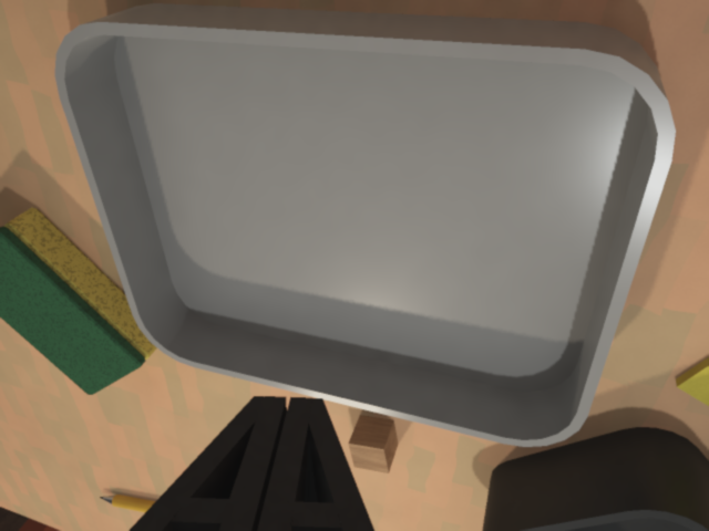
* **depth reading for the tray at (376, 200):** 22.0 cm
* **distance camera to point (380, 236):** 22.9 cm
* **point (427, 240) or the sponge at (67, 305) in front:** point (427, 240)
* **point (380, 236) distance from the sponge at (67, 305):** 17.2 cm
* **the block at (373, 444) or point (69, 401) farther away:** point (69, 401)
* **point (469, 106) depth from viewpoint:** 18.7 cm
